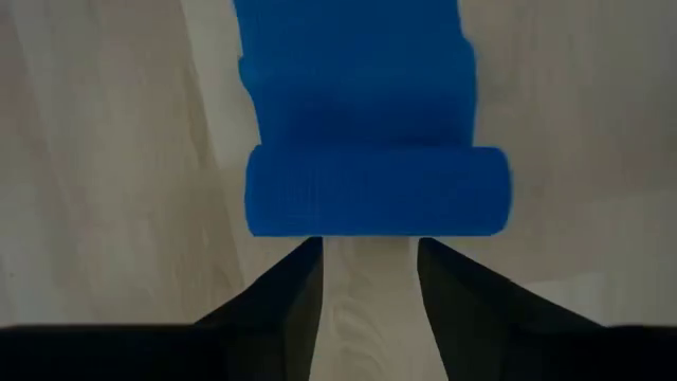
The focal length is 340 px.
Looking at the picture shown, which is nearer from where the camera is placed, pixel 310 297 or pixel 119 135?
pixel 310 297

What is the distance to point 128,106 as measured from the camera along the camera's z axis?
0.170 metres

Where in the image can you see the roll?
(378, 191)

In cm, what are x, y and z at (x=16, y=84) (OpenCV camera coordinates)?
(-16.5, -5.6, 17.2)

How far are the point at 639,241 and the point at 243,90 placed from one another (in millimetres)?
202

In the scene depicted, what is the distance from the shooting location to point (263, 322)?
0.057 metres

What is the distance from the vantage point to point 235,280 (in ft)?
0.578

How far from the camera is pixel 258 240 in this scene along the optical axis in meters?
0.173

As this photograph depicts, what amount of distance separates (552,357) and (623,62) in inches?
6.43

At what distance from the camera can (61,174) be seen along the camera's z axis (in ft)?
0.577

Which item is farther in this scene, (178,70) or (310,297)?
(178,70)

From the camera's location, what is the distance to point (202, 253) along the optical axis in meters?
0.175

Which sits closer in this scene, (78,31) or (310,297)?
(310,297)

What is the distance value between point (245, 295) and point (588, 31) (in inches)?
7.10

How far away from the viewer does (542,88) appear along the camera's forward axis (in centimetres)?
15.6

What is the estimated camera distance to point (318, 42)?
0.139m

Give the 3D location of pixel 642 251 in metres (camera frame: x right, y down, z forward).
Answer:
(0.144, 0.028, 0.161)

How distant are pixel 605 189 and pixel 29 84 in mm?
288
